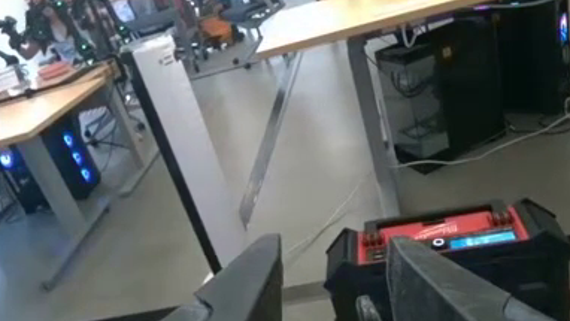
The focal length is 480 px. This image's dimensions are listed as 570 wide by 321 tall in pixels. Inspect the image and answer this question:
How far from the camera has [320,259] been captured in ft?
5.921

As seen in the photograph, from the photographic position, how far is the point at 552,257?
99.9cm

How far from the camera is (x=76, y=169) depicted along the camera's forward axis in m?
2.845

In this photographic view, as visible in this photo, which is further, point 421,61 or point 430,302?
point 421,61

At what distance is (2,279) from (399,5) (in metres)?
2.264

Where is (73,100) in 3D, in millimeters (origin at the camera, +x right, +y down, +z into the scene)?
(-948, -267, 2180)

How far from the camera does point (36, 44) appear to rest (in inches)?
115.11

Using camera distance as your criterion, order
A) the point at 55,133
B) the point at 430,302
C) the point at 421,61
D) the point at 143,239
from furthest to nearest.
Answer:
the point at 55,133
the point at 143,239
the point at 421,61
the point at 430,302

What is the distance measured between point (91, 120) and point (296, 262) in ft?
7.507

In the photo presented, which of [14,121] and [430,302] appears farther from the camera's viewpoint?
[14,121]

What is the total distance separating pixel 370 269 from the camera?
104.3 cm

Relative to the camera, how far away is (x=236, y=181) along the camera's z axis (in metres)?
2.605

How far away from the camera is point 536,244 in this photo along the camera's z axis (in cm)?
98.8

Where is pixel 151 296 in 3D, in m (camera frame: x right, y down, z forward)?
(-0.533, 0.542, 1.920)

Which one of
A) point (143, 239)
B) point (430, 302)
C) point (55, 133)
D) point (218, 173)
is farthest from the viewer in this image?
point (55, 133)

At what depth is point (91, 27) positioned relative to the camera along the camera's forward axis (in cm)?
286.1

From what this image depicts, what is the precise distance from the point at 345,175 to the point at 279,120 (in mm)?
1015

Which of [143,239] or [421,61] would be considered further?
[143,239]

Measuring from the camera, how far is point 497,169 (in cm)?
198.7

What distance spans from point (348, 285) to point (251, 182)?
1494mm

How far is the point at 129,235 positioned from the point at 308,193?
0.937 m

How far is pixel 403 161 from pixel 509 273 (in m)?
1.209

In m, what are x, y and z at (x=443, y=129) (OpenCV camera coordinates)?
(0.695, -0.137, 2.109)
